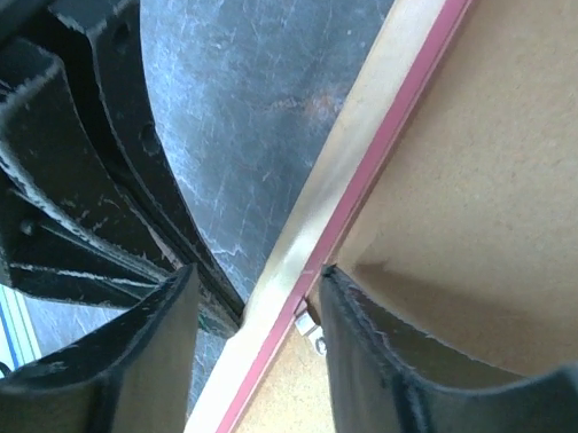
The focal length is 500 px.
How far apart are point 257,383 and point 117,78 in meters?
0.125

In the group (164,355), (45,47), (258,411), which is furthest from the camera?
(258,411)

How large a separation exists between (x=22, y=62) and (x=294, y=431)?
0.146m

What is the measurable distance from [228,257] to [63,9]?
0.133 metres

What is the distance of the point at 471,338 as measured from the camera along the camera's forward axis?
129 millimetres

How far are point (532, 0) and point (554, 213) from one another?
0.163ft

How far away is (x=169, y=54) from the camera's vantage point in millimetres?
251

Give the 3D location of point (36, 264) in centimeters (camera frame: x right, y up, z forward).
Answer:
(-7.9, -1.5, 15.0)

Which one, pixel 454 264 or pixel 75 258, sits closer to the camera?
pixel 454 264

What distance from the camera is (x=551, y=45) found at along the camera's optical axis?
0.115m

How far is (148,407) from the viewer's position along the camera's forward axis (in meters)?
0.067

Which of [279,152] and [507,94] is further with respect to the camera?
[279,152]

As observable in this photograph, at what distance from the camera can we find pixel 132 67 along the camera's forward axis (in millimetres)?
122

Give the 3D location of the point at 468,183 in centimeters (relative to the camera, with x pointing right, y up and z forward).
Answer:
(4.5, 0.8, 12.8)

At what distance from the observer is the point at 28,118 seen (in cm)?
9.4

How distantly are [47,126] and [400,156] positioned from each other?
0.301ft

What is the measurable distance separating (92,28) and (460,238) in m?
0.101

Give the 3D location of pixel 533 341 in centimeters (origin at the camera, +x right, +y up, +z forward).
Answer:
(5.7, -3.0, 11.8)

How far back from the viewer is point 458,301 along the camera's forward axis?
131 mm

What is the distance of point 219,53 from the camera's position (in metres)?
0.221

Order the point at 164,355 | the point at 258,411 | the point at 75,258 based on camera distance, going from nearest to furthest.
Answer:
the point at 164,355, the point at 75,258, the point at 258,411

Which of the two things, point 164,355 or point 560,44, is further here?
point 560,44

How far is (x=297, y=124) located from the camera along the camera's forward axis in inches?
7.32
